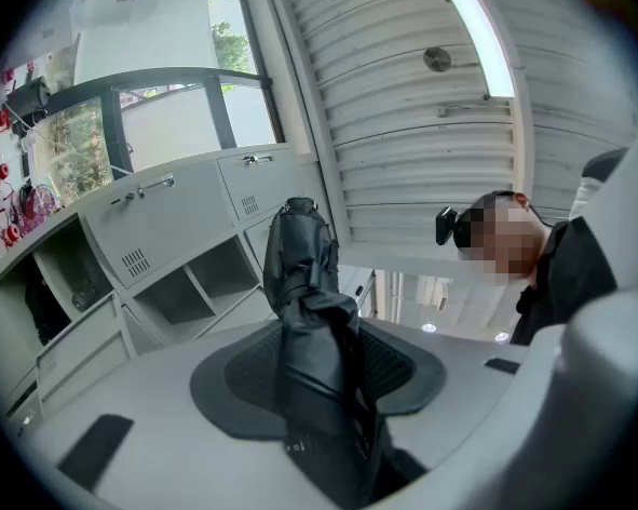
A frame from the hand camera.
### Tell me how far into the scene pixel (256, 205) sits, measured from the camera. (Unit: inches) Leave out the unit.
26.0

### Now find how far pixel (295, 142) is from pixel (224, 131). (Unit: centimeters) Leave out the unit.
78.6

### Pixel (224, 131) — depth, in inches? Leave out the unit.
42.6

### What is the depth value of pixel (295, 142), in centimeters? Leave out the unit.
158.9

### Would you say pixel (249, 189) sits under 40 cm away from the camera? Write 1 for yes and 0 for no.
0

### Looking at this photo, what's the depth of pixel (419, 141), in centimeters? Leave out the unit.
120.3

